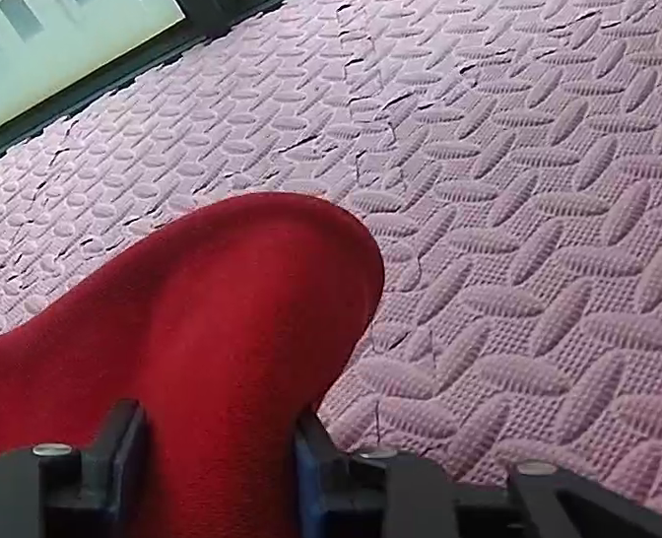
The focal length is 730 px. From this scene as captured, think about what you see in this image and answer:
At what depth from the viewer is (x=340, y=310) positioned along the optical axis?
0.514 feet

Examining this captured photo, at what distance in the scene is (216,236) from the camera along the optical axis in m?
0.166

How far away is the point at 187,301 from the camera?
159 mm

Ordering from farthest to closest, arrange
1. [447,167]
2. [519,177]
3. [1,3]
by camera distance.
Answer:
[1,3] > [447,167] > [519,177]

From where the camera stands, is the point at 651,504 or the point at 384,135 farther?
the point at 384,135

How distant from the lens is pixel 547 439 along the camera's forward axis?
0.673 feet

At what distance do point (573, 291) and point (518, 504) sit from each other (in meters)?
0.170

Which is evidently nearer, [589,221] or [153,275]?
[153,275]

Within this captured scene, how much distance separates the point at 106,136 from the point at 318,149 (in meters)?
0.269

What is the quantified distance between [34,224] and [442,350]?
38.8 centimetres

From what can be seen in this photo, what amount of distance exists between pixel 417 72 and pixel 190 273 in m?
0.287

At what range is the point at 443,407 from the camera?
234 millimetres

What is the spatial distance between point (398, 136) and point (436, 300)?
0.418 ft

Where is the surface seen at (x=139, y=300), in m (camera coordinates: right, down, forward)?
(-0.043, 0.007, 0.160)

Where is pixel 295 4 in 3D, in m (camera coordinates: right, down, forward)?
(-0.027, -0.230, 0.612)

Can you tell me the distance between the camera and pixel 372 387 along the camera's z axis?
0.254 meters

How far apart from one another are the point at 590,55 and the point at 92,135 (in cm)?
43.8

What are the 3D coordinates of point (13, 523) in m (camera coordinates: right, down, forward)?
(-0.034, 0.029, 0.072)

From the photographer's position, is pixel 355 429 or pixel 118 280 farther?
pixel 355 429

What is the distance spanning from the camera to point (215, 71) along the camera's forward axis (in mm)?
577

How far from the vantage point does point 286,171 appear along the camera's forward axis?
0.401m

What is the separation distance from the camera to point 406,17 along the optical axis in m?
0.481

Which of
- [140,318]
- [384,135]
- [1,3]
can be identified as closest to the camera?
[140,318]
